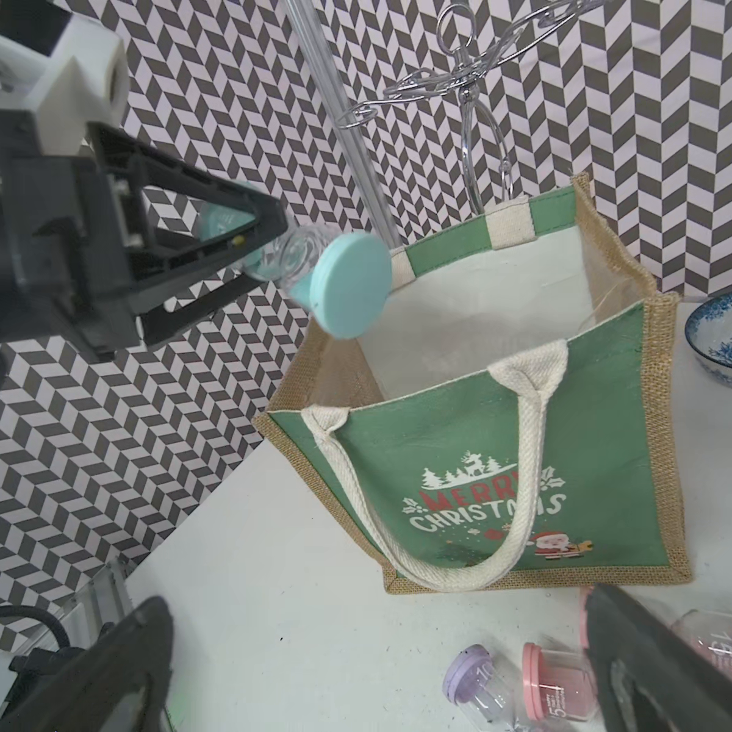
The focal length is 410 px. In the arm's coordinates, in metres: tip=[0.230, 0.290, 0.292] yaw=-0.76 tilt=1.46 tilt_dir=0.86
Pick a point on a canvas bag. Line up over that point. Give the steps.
Canvas bag: at (476, 491)
Spot straight below the gripper: below the image
Gap right in the image: about 0.030 m
Gap up in the image: about 0.135 m
Image right, in the arm's axes = (cos(yaw), sin(yaw)) = (cos(-0.76), sin(-0.76)) = (0.725, -0.689)
Image up, in the arm's axes = (-sin(yaw), cos(yaw)) = (0.689, 0.725)
Move = gap right * image right + gap up * image up = 0.030 * (0.725, -0.689) + 0.135 * (0.689, 0.725) = (0.115, 0.077) m
New position = tip + move = (0.230, 0.290) + (0.115, 0.077) = (0.345, 0.367) m
Distance to move = sqrt(0.115^2 + 0.077^2) = 0.138 m
Already lined up (within 0.02 m)? 0.138 >= 0.02, so no
